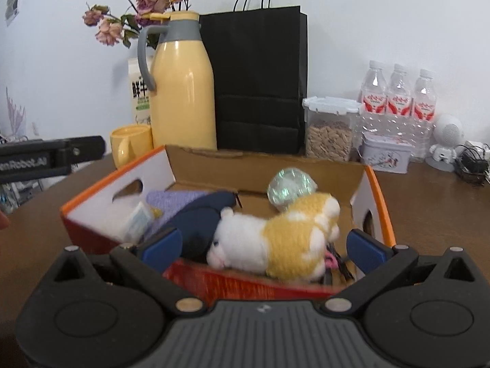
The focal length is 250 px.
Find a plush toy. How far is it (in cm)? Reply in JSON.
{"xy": [284, 246], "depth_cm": 20.3}
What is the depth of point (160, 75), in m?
0.425
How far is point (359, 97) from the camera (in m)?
0.582
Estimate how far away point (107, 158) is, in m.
0.548
